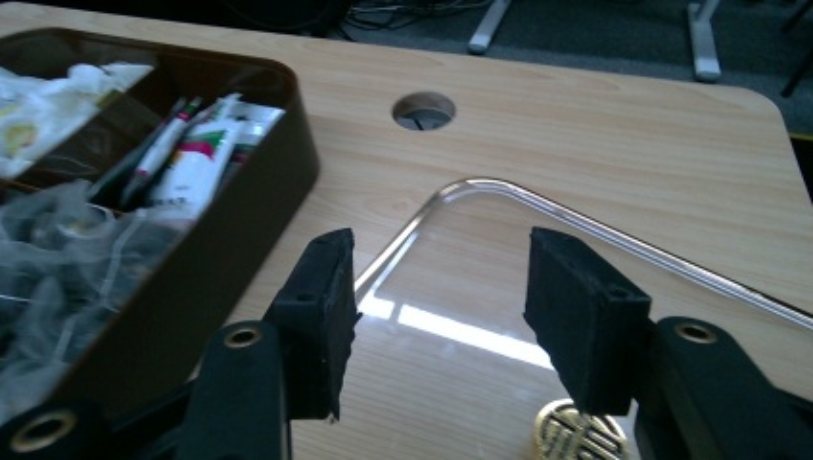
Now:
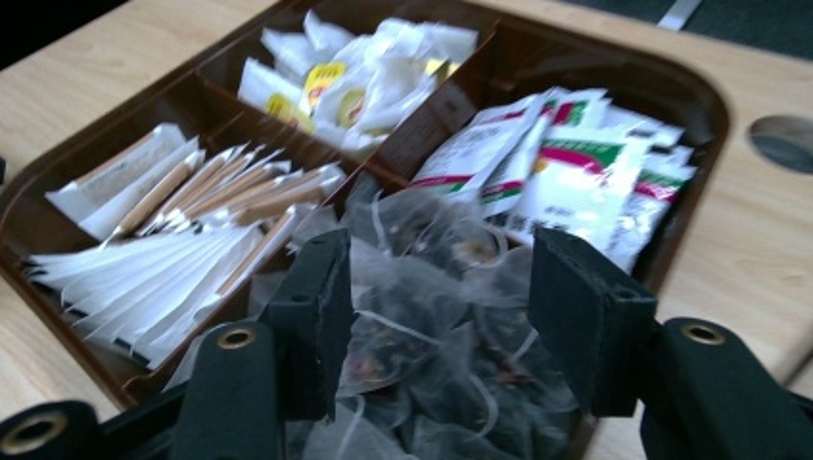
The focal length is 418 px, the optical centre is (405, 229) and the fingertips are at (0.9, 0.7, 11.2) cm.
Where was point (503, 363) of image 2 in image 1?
[88, 303]
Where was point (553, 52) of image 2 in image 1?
[225, 71]
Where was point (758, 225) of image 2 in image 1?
[386, 173]
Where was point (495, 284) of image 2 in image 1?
[91, 248]
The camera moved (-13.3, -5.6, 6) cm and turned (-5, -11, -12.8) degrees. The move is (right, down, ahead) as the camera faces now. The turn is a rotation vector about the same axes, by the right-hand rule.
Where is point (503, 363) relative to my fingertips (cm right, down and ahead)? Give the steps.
Same point in image 1: (88, 303)
Lens distortion: small
With the camera's turn undone = (88, 303) rotated by (5, 11, 12.8) degrees = (197, 205)
Parallax in x = 197 - 503 = -306 px
Pixels from centre = 197 - 405 = -208 px
Depth = (focal length · move right - pixels from centre · move ahead) / parallax = (418 · (-13.3) - (-208) · 6) / (-306) = (-5559.4 - (-1248)) / (-306) = -4311.4 / (-306) = 14.1 cm
Right of the camera = (x - centre x) · depth / focal length = (503 - 405) · 14.1 / 418 = 3.3 cm
Down from the camera = (y - centre y) · depth / focal length = (363 - 229) · 14.1 / 418 = 4.5 cm
From the fingertips = (right, down, depth) - fingertips = (3.3, 4.5, 14.1) - (0.9, 0.7, 11.2) = (2.4, 3.8, 2.9) cm
Would the fingertips close on that exact spot? no
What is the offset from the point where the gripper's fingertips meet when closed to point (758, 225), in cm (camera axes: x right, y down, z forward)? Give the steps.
Same point in image 1: (386, 173)
Lens distortion: small
With the camera's turn undone = (386, 173) rotated by (5, 11, 12.8) degrees = (484, 141)
Parallax in x = 484 - 758 = -274 px
Pixels from centre = 484 - 405 = 79 px
Depth = (focal length · move right - pixels from centre · move ahead) / parallax = (418 · (-13.3) - 79 · 6) / (-274) = (-5559.4 - 474) / (-274) = -6033.4 / (-274) = 22.0 cm
Right of the camera ≈ 18.8 cm
Down from the camera ≈ -0.2 cm
From the fingertips = (right, down, depth) - fingertips = (18.8, -0.2, 22.0) - (0.9, 0.7, 11.2) = (17.9, -0.9, 10.8) cm
Would the fingertips close on that exact spot? no
